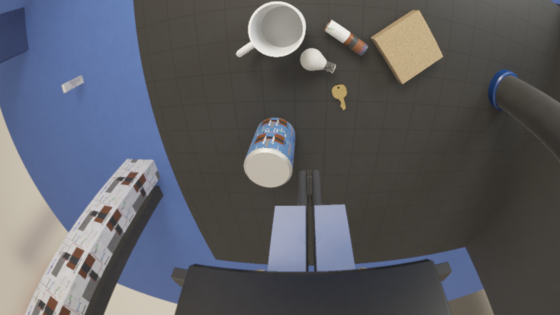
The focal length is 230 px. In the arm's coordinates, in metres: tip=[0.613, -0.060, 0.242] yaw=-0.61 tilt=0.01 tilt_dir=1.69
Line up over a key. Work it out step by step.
Key: at (339, 94)
Spot straight below the gripper: (308, 72)
Error right in the picture: about 0.054 m
Error up in the picture: about -0.038 m
Picture right, in the arm's axes = (cos(yaw), sin(yaw)) = (cos(-0.61), sin(-0.61)) = (0.820, -0.573)
Picture up, in the arm's axes = (-sin(yaw), cos(yaw)) = (0.573, 0.820)
Move = error right * picture right + error up * picture up = 0.054 * (0.820, -0.573) + (-0.038) * (0.573, 0.820) = (0.023, -0.062) m
Target = tip + move = (0.613, -0.060) + (0.023, -0.062) = (0.636, -0.122) m
Distance to move = sqrt(0.023^2 + (-0.062)^2) = 0.066 m
Already lined up (within 0.02 m)? 0.066 >= 0.02, so no
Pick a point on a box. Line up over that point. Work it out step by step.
Box: at (407, 46)
Spot straight below the gripper: (308, 72)
Error right in the picture: about 0.157 m
Error up in the picture: about 0.054 m
Picture right, in the arm's axes = (cos(yaw), sin(yaw)) = (cos(-0.61), sin(-0.61)) = (0.820, -0.573)
Picture up, in the arm's axes = (-sin(yaw), cos(yaw)) = (0.573, 0.820)
Move = error right * picture right + error up * picture up = 0.157 * (0.820, -0.573) + 0.054 * (0.573, 0.820) = (0.160, -0.046) m
Target = tip + move = (0.613, -0.060) + (0.160, -0.046) = (0.773, -0.106) m
Distance to move = sqrt(0.160^2 + (-0.046)^2) = 0.166 m
Already lined up (within 0.02 m)? 0.166 >= 0.02, so no
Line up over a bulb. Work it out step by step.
Bulb: at (316, 61)
Spot straight below the gripper: (308, 72)
Error right in the picture: about 0.012 m
Error up in the picture: about 0.026 m
Picture right, in the arm's axes = (cos(yaw), sin(yaw)) = (cos(-0.61), sin(-0.61)) = (0.820, -0.573)
Picture up, in the arm's axes = (-sin(yaw), cos(yaw)) = (0.573, 0.820)
Move = error right * picture right + error up * picture up = 0.012 * (0.820, -0.573) + 0.026 * (0.573, 0.820) = (0.025, 0.014) m
Target = tip + move = (0.613, -0.060) + (0.025, 0.014) = (0.638, -0.046) m
Distance to move = sqrt(0.025^2 + 0.014^2) = 0.029 m
Already lined up (within 0.02 m)? 0.029 >= 0.02, so no
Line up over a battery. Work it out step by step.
Battery: at (345, 37)
Spot straight below the gripper: (308, 72)
Error right in the picture: about 0.058 m
Error up in the picture: about 0.060 m
Picture right, in the arm's axes = (cos(yaw), sin(yaw)) = (cos(-0.61), sin(-0.61)) = (0.820, -0.573)
Picture up, in the arm's axes = (-sin(yaw), cos(yaw)) = (0.573, 0.820)
Move = error right * picture right + error up * picture up = 0.058 * (0.820, -0.573) + 0.060 * (0.573, 0.820) = (0.082, 0.016) m
Target = tip + move = (0.613, -0.060) + (0.082, 0.016) = (0.695, -0.044) m
Distance to move = sqrt(0.082^2 + 0.016^2) = 0.084 m
Already lined up (within 0.02 m)? 0.084 >= 0.02, so no
